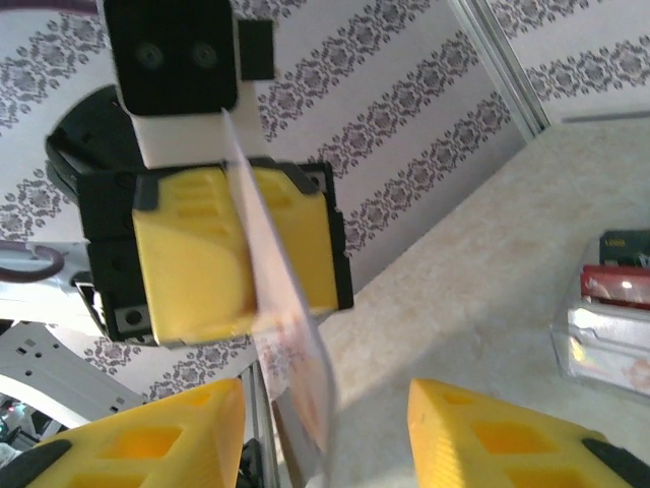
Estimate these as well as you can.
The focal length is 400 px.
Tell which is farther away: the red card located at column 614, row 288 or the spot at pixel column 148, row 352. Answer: Of the red card located at column 614, row 288 and the spot at pixel column 148, row 352, the more remote from the camera is the spot at pixel column 148, row 352.
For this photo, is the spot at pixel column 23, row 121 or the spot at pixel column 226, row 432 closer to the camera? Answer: From the camera's viewpoint, the closer of the spot at pixel column 23, row 121 and the spot at pixel column 226, row 432 is the spot at pixel column 226, row 432.
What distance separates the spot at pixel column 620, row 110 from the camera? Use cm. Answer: From the viewpoint of this photo, the spot at pixel column 620, row 110 is 62.5cm away.
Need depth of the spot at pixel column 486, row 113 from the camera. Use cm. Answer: Measured from the camera, the spot at pixel column 486, row 113 is 78.1cm away.
